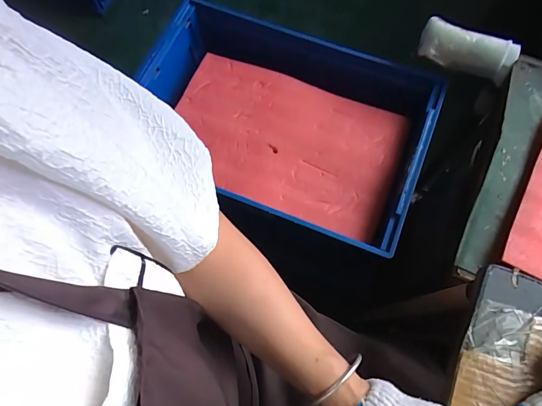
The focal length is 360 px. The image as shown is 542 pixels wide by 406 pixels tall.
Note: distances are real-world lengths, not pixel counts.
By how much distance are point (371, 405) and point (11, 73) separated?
0.294 metres

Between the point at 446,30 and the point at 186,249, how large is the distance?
555 millimetres

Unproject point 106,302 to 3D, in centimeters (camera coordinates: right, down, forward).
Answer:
(-8.1, 4.9, 17.9)

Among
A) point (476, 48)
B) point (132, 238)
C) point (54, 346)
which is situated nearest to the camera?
point (54, 346)

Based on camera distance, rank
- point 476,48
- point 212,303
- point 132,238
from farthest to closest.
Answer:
1. point 476,48
2. point 212,303
3. point 132,238

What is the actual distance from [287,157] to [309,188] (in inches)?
2.83

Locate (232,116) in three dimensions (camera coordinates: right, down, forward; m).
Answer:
(-0.073, -0.168, 0.714)

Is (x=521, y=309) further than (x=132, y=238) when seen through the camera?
Yes

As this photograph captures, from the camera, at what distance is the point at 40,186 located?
16.9cm

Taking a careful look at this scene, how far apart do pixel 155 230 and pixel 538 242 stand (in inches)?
18.13

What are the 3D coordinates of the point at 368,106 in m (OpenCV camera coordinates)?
(0.196, -0.191, 0.706)

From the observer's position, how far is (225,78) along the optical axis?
29.02 inches

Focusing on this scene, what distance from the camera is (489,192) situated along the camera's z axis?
1.515 ft

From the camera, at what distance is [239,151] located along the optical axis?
67.9cm

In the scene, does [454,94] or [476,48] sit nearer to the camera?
[476,48]

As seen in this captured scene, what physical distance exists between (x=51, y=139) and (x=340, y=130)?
1.905 ft

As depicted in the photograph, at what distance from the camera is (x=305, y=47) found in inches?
26.62

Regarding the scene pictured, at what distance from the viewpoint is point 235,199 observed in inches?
22.88

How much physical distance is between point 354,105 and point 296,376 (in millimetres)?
559

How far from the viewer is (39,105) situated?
0.501 feet

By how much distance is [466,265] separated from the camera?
448 mm

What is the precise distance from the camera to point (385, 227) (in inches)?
22.30

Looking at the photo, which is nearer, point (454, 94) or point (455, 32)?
point (455, 32)
